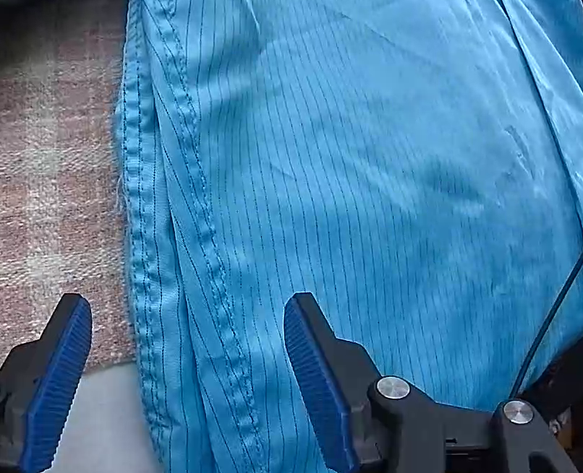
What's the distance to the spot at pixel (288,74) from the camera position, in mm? 187 mm.
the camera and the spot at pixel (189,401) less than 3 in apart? Nope.
